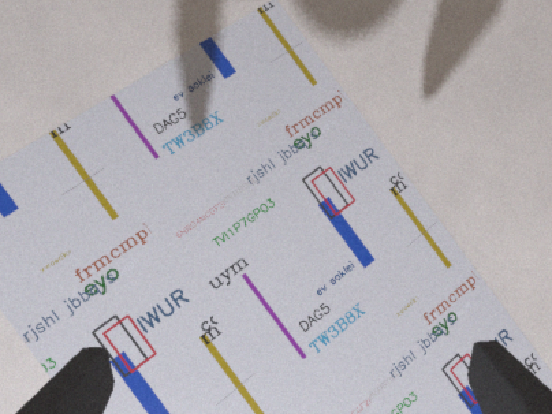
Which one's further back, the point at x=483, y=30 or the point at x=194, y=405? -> point at x=483, y=30
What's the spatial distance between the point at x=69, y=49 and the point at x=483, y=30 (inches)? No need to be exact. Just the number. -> 10
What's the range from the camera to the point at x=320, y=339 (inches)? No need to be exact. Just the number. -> 8
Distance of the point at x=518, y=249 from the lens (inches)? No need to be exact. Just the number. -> 9
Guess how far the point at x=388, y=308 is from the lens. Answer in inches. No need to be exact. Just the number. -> 9
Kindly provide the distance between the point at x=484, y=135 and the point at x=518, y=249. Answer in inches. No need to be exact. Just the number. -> 3
